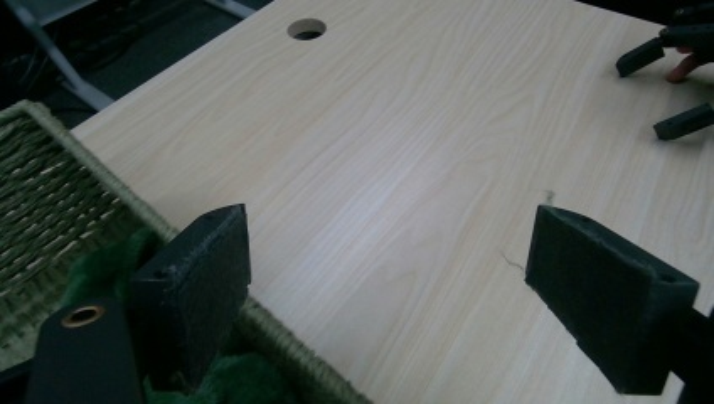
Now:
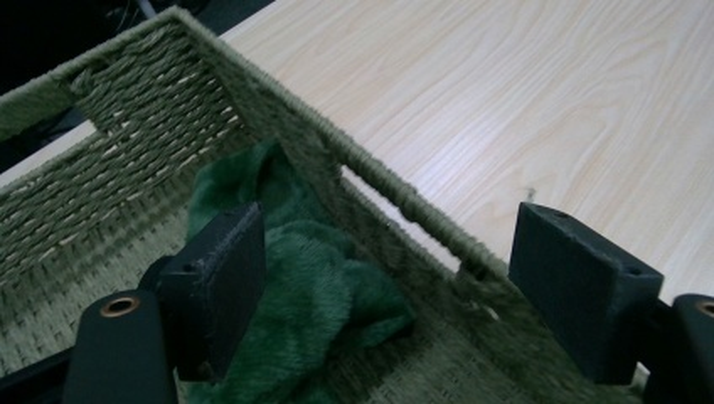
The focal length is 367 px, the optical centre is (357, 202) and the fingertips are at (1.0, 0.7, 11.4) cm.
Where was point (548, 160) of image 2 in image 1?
[436, 218]
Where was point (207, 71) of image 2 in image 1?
[75, 160]
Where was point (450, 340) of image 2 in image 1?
out of view
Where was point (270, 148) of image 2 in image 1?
[147, 238]
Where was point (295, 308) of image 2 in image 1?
out of view
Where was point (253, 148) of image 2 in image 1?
[130, 238]
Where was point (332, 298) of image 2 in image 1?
out of view
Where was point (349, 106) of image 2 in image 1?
[245, 175]
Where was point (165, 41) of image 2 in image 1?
[17, 136]
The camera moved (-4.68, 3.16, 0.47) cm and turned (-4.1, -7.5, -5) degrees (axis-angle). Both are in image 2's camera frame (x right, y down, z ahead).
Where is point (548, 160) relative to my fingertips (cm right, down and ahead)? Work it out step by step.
Same point in image 1: (436, 218)
Lens distortion: small
Corrected for the turn = (436, 218) rotated by (4.1, 7.5, 5) degrees = (487, 201)
Disparity in x = 487 - 548 = -61 px
Pixels from centre = 487 - 357 = 130 px
Depth = (focal length * move right - pixels from centre * move ahead) / disparity = (367 * (-4.68) - 130 * 0.47) / (-61) = (-1717.56 - 61.1) / (-61) = -1778.66 / (-61) = 29.2 cm
Right of the camera = (x - centre x) * depth / focal length = (548 - 357) * 29.2 / 367 = 15.2 cm
Down from the camera = (y - centre y) * depth / focal length = (160 - 202) * 29.2 / 367 = -3.3 cm
From the fingertips = (right, down, depth) - fingertips = (15.2, -3.3, 29.2) - (1.0, 0.7, 11.4) = (14.2, -4.0, 17.8) cm
Between the fingers? no
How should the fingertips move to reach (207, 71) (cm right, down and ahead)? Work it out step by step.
Same point in image 1: (75, 160)
Lens distortion: small
Corrected for the turn = (75, 160) rotated by (4.1, 7.5, 5) degrees = (147, 117)
Disparity in x = 147 - 207 = -60 px
Pixels from centre = 147 - 357 = -210 px
Depth = (focal length * move right - pixels from centre * move ahead) / disparity = (367 * (-4.68) - (-210) * 0.47) / (-60) = (-1717.56 - (-98.7)) / (-60) = -1618.86 / (-60) = 27.0 cm
Right of the camera = (x - centre x) * depth / focal length = (207 - 357) * 27.0 / 367 = -11.0 cm
Down from the camera = (y - centre y) * depth / focal length = (71 - 202) * 27.0 / 367 = -9.6 cm
From the fingertips = (right, down, depth) - fingertips = (-11.0, -9.6, 27.0) - (1.0, 0.7, 11.4) = (-12.0, -10.3, 15.6) cm
Between the fingers? no
